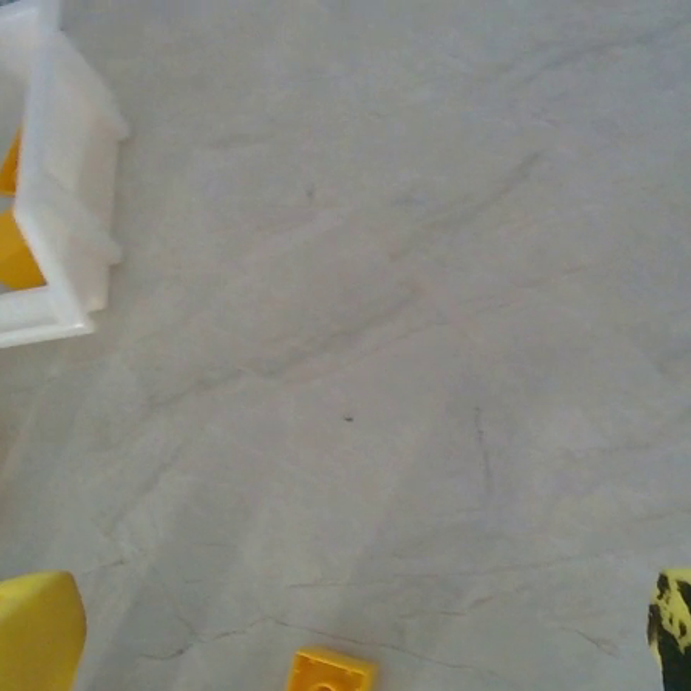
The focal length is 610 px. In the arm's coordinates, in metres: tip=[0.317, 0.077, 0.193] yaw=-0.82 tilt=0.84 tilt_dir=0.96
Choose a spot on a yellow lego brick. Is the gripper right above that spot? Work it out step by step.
Yellow lego brick: pixel (328, 688)
Where the gripper would land: (457, 600)
Offset right in the picture ≈ -0.052 m
Offset up in the picture ≈ -0.032 m
Picture right, in the arm's axes = (cos(yaw), sin(yaw)) = (cos(-0.82), sin(-0.82)) = (0.682, -0.731)
Picture up, in the arm's axes = (-sin(yaw), cos(yaw)) = (0.731, 0.682)
Move = offset right * picture right + offset up * picture up = -0.052 * (0.682, -0.731) + (-0.032) * (0.731, 0.682) = (-0.059, 0.016) m
Target = tip + move = (0.317, 0.077) + (-0.059, 0.016) = (0.258, 0.093) m
Length of the move = sqrt((-0.059)^2 + 0.016^2) = 0.061 m
Lined up (within 0.02 m)? 0.061 >= 0.02, so no
